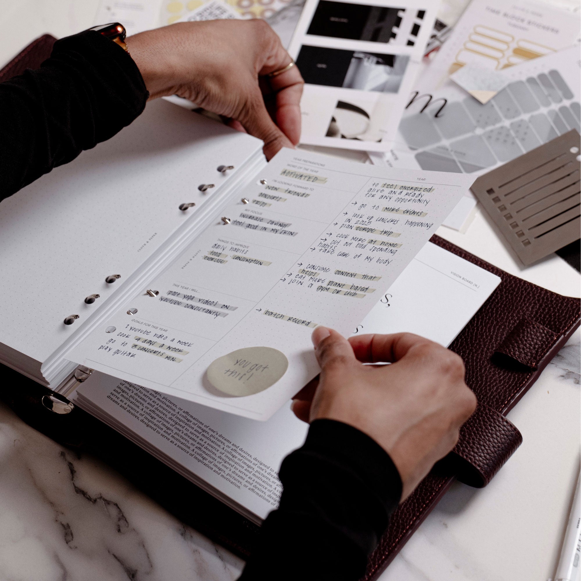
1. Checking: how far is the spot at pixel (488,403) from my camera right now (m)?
About 0.534m from the camera.
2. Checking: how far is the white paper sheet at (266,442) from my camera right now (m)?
About 0.502m from the camera.
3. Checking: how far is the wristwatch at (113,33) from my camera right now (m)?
About 0.567m from the camera.
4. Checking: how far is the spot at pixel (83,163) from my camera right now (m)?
About 0.589m from the camera.
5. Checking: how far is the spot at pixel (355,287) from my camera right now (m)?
About 0.485m from the camera.
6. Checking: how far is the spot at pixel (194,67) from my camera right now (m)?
About 0.602m from the camera.
